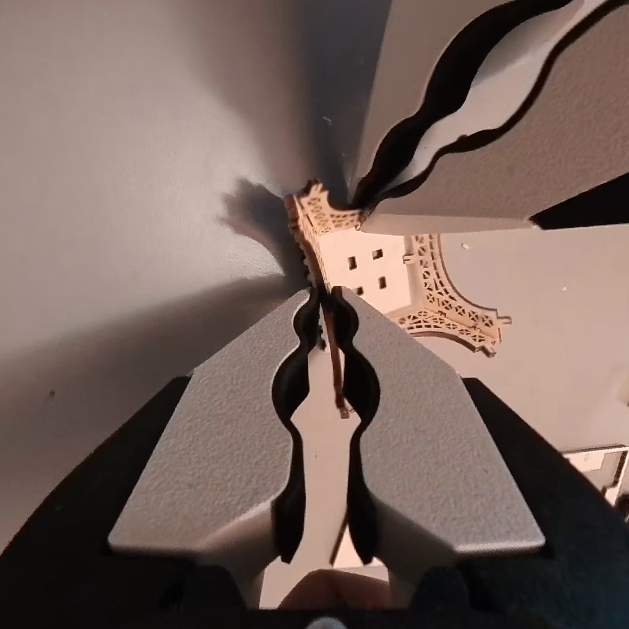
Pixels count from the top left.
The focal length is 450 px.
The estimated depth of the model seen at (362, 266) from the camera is 0.16 m.
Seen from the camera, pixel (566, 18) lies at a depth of 0.14 m.
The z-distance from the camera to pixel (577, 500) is 0.07 m.
